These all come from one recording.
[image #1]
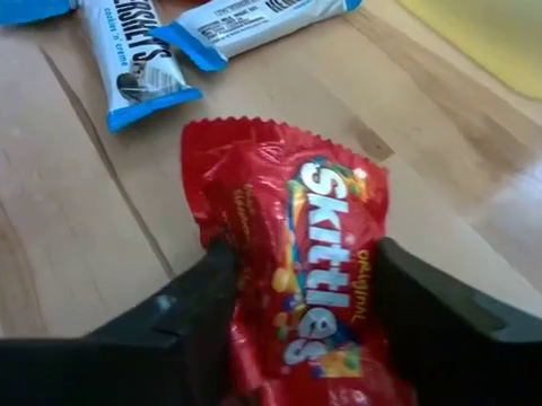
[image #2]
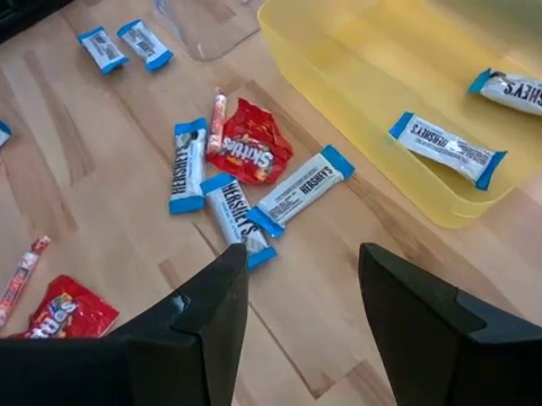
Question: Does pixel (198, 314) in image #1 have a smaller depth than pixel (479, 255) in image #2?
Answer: yes

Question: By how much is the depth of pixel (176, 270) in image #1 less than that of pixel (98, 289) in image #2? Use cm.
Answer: 17.8 centimetres

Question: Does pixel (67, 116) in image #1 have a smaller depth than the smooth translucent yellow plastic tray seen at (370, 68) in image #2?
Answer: yes

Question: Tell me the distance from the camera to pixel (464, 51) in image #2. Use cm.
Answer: 34.5 centimetres

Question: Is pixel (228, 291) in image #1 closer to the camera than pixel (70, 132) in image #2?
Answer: yes

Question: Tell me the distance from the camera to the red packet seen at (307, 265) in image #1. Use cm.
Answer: 9.3 centimetres

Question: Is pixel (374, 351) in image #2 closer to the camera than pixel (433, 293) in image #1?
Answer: no

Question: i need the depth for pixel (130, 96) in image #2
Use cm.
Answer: 39.9 centimetres

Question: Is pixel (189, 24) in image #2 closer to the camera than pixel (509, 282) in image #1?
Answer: no

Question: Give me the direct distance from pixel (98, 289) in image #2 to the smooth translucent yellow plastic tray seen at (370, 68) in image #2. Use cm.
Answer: 31.9 centimetres

